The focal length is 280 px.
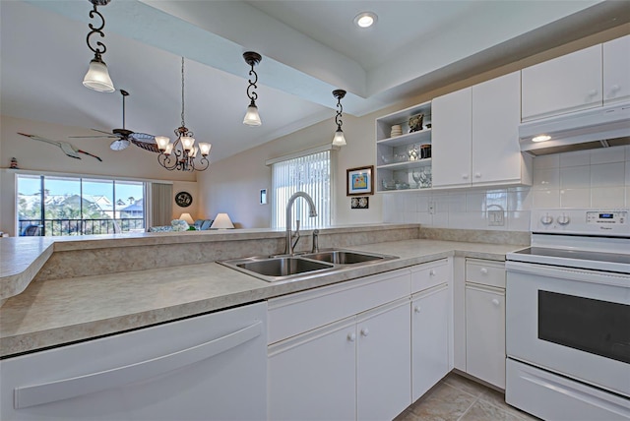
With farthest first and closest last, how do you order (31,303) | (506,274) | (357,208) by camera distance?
(357,208), (506,274), (31,303)

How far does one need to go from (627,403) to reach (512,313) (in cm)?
53

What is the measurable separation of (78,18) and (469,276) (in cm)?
287

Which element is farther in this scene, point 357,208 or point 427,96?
point 357,208

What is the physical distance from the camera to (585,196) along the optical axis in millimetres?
1821

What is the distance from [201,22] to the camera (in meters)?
1.74

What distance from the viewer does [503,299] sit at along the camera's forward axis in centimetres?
169

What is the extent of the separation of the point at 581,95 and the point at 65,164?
8604mm

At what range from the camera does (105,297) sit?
0.87m

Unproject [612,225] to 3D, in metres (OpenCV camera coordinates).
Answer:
(1.74, 0.09, 1.65)

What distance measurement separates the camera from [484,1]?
74.7 inches

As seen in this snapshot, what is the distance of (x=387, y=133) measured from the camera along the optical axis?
9.18 feet

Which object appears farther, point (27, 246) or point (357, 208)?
point (357, 208)

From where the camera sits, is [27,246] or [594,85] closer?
[27,246]

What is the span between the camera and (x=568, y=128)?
1575 mm

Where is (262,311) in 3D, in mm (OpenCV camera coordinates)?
(-182, 348, 975)

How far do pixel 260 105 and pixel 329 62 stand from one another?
78.0 inches

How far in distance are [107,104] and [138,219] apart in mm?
3324

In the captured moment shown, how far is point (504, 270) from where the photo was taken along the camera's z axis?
169 centimetres

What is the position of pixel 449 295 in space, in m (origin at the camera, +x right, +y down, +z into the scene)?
(0.90, 0.57, 1.89)

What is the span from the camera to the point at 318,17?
6.70ft

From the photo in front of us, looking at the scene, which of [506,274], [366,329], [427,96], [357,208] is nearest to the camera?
[366,329]

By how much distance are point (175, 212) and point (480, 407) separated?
323 inches
